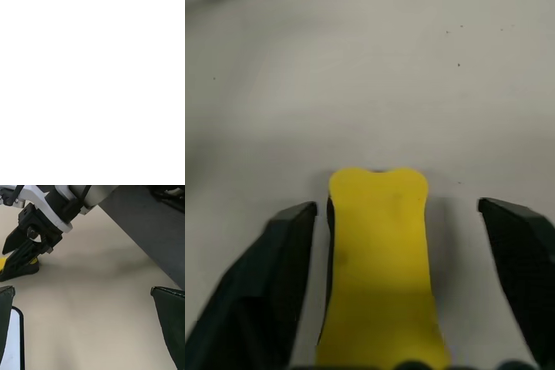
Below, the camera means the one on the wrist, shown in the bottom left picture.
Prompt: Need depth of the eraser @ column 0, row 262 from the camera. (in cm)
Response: 31.4 centimeters

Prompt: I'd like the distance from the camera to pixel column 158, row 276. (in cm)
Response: 29.8 centimeters

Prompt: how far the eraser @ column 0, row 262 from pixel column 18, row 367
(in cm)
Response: 18.6 centimeters

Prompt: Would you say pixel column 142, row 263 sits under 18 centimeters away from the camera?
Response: no

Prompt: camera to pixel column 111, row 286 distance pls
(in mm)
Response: 287 millimeters

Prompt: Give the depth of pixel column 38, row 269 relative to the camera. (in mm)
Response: 315 millimeters

